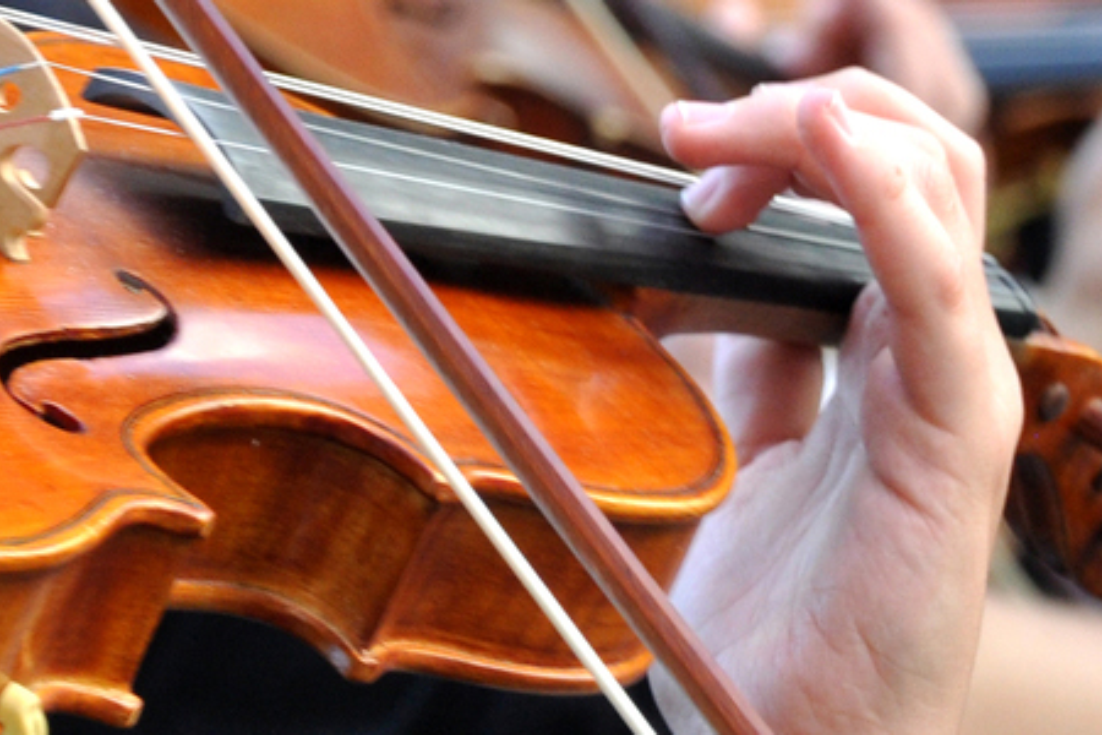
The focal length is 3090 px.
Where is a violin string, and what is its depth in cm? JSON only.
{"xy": [623, 202], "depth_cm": 81.0}
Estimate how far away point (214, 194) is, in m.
0.75
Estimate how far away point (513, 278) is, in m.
0.78
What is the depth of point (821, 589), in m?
0.83
